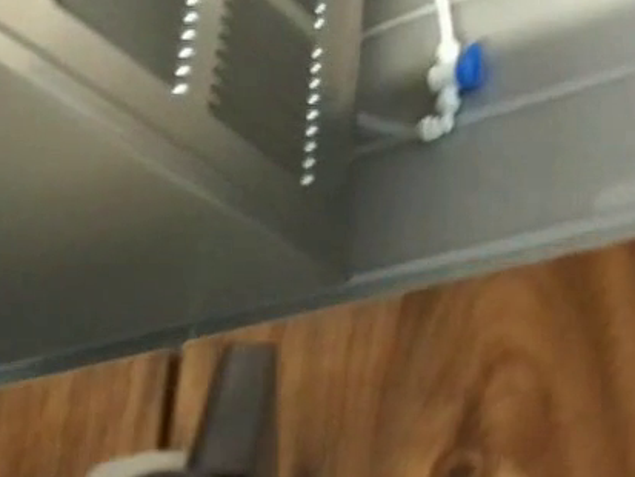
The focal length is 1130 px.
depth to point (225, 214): 0.629 m
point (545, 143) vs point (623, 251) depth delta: 0.434 m
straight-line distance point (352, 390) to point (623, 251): 0.081 m
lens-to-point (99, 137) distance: 0.561 m
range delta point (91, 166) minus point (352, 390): 0.285 m
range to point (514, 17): 0.755 m
